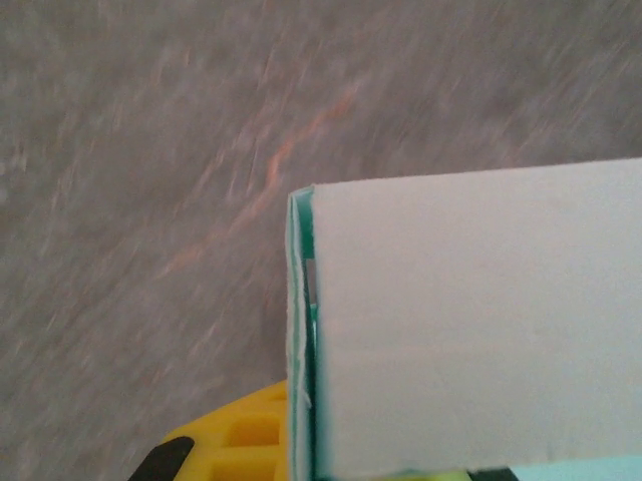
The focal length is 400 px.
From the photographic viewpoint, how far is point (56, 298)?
25.1cm

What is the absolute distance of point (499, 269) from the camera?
50 millimetres

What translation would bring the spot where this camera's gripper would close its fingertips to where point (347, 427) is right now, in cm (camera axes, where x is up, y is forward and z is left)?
(1.4, -5.0, -0.2)

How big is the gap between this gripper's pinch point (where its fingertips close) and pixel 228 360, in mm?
176

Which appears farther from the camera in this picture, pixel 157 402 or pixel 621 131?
pixel 621 131

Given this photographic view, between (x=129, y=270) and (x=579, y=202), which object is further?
(x=129, y=270)

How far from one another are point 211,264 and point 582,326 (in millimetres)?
233

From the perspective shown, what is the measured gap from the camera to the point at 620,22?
0.277m

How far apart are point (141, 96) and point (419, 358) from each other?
272mm

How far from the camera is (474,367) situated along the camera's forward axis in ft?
0.147

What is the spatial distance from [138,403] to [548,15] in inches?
15.05

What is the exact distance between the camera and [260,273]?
258 millimetres

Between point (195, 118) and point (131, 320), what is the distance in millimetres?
138

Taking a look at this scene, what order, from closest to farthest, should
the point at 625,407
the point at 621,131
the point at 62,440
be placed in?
the point at 625,407 → the point at 62,440 → the point at 621,131

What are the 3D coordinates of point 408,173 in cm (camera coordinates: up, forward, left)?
(4.5, 26.5, -6.2)

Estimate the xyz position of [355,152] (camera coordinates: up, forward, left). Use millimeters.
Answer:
(59, 264, -26)

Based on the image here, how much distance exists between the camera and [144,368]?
25.2 cm

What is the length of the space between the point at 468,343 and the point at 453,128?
251 millimetres

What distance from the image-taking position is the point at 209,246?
0.257 meters

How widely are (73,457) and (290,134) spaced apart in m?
0.250

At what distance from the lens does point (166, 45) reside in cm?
26.1

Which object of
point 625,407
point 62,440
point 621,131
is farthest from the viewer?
point 621,131

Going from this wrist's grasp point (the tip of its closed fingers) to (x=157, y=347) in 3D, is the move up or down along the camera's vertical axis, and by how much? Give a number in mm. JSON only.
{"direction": "down", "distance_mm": 34}

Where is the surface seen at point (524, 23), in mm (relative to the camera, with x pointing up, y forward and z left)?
(153, 273, -146)

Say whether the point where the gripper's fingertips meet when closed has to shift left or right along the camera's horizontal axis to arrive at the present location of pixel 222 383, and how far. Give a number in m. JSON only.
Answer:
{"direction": "left", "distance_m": 0.062}

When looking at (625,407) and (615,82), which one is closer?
(625,407)

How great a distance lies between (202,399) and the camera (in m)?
0.253
